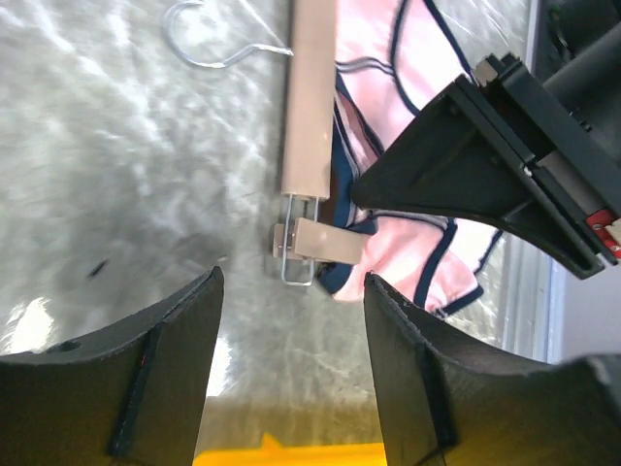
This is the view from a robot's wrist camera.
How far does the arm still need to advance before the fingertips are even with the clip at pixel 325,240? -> 2.4 in
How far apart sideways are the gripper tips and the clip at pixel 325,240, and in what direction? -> 0.6 in right
